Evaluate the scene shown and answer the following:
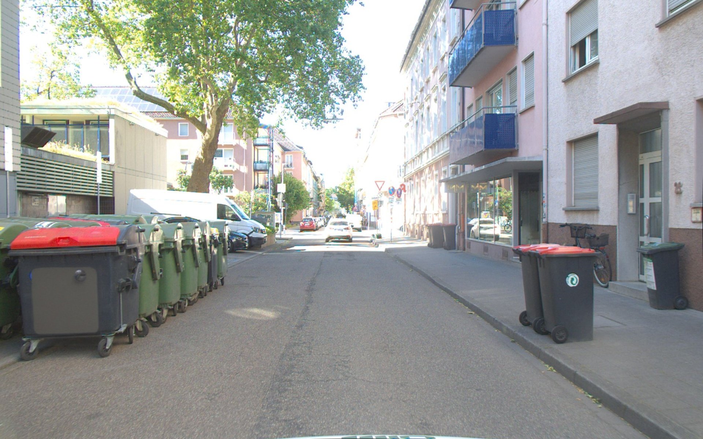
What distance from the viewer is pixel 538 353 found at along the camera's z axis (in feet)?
22.5

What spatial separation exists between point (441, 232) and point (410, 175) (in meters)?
14.7

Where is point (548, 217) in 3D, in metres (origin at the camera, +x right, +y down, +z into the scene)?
(4.64, 0.04, 14.35)

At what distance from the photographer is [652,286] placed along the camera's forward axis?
28.8ft

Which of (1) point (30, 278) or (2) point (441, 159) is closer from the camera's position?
(1) point (30, 278)

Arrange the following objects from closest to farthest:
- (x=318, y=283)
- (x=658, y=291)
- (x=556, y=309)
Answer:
(x=556, y=309), (x=658, y=291), (x=318, y=283)

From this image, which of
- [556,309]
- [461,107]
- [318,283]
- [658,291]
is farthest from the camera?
[461,107]

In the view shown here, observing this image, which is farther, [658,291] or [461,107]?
[461,107]

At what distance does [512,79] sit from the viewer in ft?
58.3

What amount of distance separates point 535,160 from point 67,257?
1103 centimetres

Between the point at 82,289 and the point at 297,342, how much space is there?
8.40 ft

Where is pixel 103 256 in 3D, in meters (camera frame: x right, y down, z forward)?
(-2.85, 0.43, 6.63)

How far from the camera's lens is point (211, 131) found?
32052 mm

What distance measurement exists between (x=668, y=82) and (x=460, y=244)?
1566 cm

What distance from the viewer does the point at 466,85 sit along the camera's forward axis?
2168 centimetres

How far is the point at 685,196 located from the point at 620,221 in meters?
1.93

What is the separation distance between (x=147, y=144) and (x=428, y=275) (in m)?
28.5

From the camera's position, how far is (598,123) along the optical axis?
1055cm

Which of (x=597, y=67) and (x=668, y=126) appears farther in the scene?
(x=597, y=67)

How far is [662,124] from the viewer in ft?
30.6

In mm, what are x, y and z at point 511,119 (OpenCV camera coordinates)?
(4364, -2590, 16726)

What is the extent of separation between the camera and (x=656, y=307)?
8.78 m

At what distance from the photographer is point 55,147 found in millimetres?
29153
